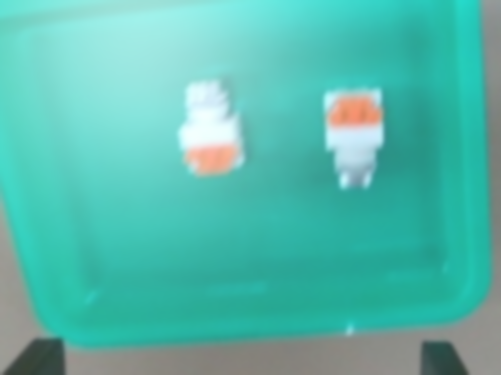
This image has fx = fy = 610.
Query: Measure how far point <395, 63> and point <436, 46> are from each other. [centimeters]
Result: approx. 2.8 centimetres
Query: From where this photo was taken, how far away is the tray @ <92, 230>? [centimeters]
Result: approx. 46.8 centimetres
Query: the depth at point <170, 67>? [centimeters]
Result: approx. 41.2 centimetres
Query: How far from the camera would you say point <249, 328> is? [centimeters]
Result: approx. 44.9 centimetres
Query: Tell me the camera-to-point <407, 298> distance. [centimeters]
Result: approx. 43.5 centimetres
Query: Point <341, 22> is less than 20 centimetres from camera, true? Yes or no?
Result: no
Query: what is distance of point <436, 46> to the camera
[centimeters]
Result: approx. 38.4 centimetres
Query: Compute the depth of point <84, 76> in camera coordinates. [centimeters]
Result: approx. 42.1 centimetres
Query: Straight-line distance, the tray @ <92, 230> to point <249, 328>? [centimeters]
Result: approx. 13.9 centimetres
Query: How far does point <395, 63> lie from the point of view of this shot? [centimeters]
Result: approx. 39.3 centimetres
